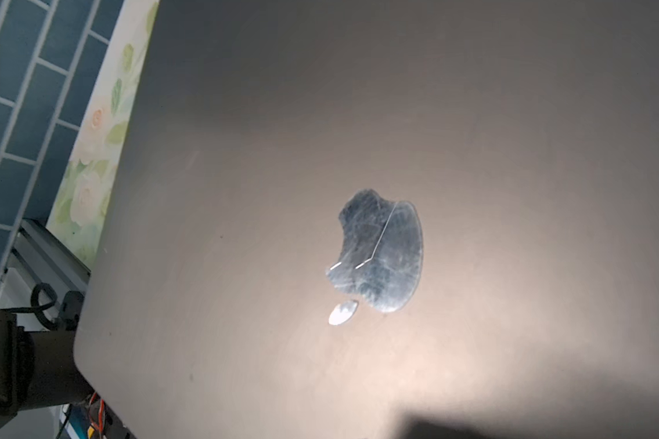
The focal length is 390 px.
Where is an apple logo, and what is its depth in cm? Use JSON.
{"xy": [377, 269], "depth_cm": 10.9}
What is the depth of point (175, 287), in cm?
15.8
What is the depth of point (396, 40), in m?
0.114
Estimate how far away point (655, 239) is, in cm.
7.3
